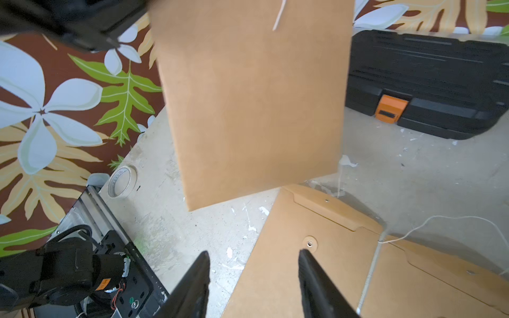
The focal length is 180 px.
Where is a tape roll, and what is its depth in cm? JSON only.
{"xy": [122, 180], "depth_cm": 52.2}
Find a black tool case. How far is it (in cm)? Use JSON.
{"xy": [449, 75], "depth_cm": 27.4}
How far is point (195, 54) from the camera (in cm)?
12.9
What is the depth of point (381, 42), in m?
0.34
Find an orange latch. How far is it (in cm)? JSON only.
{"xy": [391, 105], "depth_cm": 30.0}
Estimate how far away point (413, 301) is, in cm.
24.0
